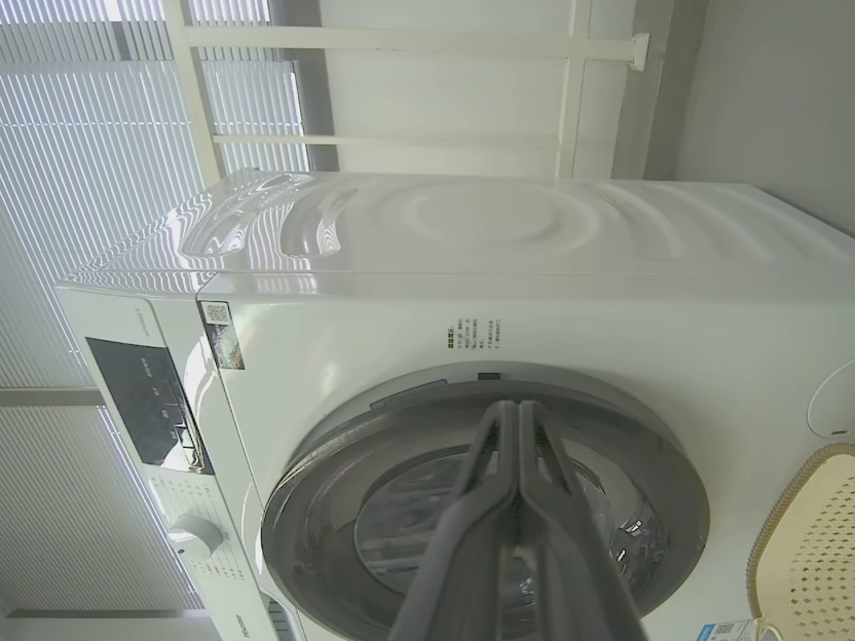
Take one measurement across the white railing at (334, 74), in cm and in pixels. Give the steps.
True span: about 81.3 cm
Endpoints: (177, 74), (584, 74)
Span in pixels = 584 - 177 = 407 px
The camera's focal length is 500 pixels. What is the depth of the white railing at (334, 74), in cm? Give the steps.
Depth = focal length * true span / span in pixels = 500 * 81.3 / 407 = 99.9 cm
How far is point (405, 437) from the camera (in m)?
0.439
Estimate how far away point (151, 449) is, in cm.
51.6
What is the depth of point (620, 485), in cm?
51.5
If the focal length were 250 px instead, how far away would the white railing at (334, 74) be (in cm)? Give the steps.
Depth = focal length * true span / span in pixels = 250 * 81.3 / 407 = 49.9 cm
